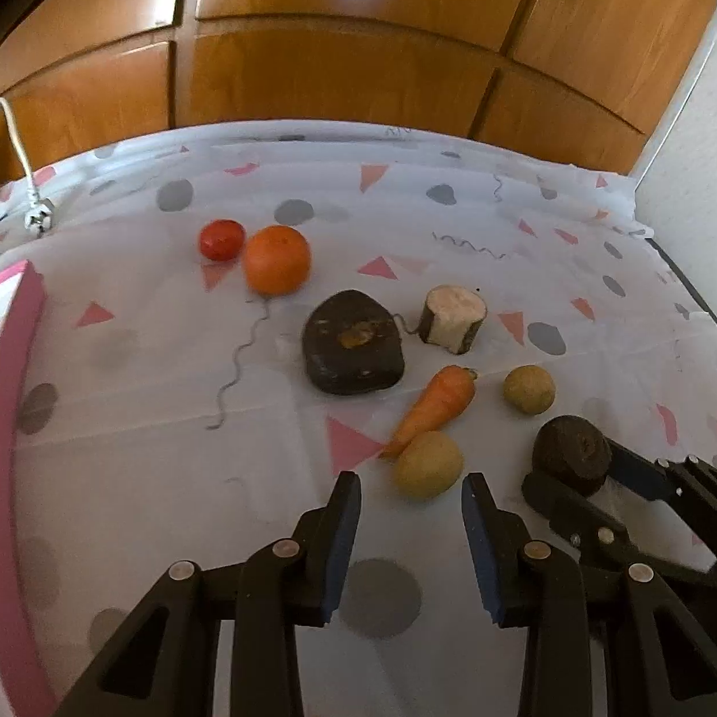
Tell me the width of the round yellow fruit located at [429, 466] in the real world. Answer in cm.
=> 2.8 cm wide.
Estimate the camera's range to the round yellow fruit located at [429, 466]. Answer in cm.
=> Looks like 12.8 cm.
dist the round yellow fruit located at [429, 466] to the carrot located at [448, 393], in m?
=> About 0.038 m.
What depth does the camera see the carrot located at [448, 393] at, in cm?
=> Approximately 15.4 cm.
